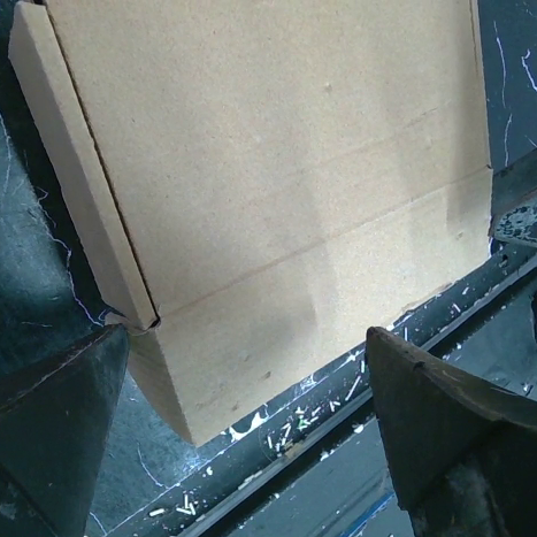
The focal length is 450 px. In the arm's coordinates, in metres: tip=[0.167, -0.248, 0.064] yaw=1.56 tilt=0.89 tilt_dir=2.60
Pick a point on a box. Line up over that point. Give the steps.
Box: at (271, 163)
Spot straight below the gripper: (236, 335)
Offset right in the picture ≈ 0.012 m
Offset up in the picture ≈ 0.057 m
Picture right, in the arm's axes = (cos(yaw), sin(yaw)) = (cos(1.56), sin(1.56)) = (0.011, 1.000)
Picture up, in the arm's axes = (-sin(yaw), cos(yaw)) = (-1.000, 0.011)
Move = offset right * picture right + offset up * picture up = 0.012 * (0.011, 1.000) + 0.057 * (-1.000, 0.011) = (-0.057, 0.013) m
New position = tip + move = (0.167, -0.248) + (-0.057, 0.013) = (0.110, -0.235) m
Length of the move = sqrt((-0.057)^2 + 0.013^2) = 0.058 m
Lined up before moving (within 0.02 m)? 0.058 >= 0.02, so no
